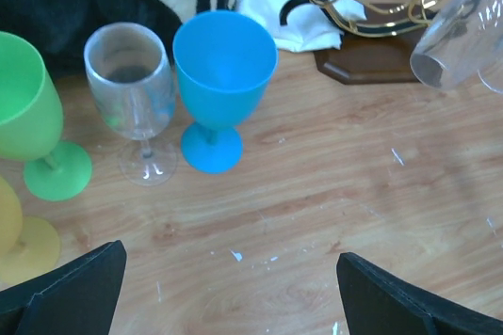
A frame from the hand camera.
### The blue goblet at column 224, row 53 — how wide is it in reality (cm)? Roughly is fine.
7

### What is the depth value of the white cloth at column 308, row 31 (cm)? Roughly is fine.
50

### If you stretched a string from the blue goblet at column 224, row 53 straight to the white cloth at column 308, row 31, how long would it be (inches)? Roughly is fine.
8

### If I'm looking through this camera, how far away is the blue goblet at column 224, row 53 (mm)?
341

